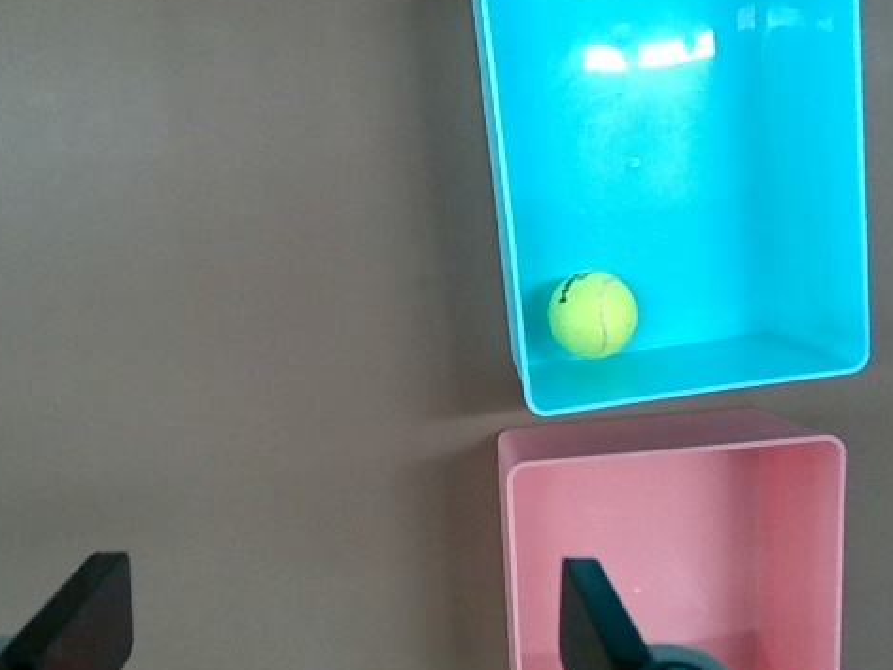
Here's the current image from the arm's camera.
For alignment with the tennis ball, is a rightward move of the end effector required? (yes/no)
yes
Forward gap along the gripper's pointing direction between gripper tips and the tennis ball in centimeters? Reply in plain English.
37 cm along the approach axis.
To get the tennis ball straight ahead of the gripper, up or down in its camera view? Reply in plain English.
Shift up, then it points at the tennis ball.
